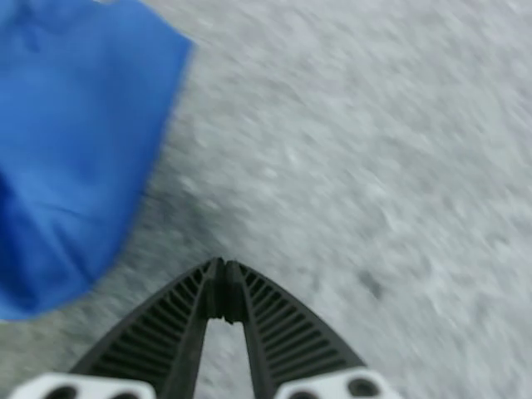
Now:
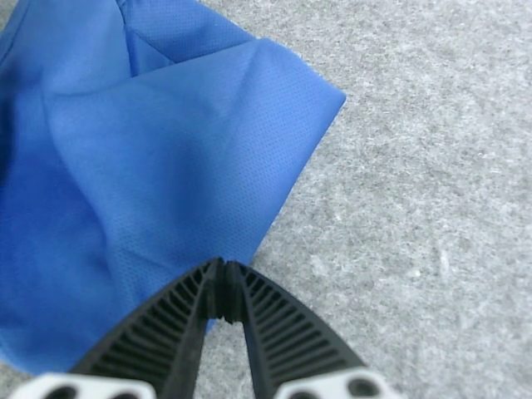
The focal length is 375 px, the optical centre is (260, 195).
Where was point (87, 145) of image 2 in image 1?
out of view
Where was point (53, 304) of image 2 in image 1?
out of view
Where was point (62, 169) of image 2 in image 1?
out of view
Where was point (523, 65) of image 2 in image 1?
out of view
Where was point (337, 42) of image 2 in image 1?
out of view
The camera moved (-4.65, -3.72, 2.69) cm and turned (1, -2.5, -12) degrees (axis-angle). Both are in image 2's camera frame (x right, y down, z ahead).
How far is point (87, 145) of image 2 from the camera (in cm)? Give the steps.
In image 1: out of view, so can't triangulate
Depth ≈ 15.7 cm
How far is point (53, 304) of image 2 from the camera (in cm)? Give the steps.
In image 1: out of view, so can't triangulate
Depth ≈ 15.6 cm
